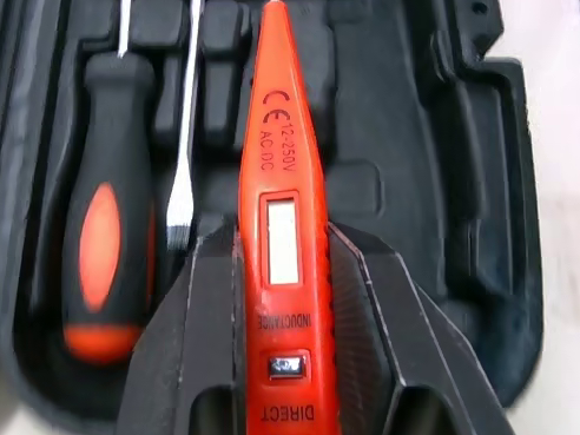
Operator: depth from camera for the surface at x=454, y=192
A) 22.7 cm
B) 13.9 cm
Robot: B
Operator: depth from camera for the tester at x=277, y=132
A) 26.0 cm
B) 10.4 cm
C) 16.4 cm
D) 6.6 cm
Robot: B
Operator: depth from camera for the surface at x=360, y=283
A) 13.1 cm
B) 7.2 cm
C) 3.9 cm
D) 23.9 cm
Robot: B
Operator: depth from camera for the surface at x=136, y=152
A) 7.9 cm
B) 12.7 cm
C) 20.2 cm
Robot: B
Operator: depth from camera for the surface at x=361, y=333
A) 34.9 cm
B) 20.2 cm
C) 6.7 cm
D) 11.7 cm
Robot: C
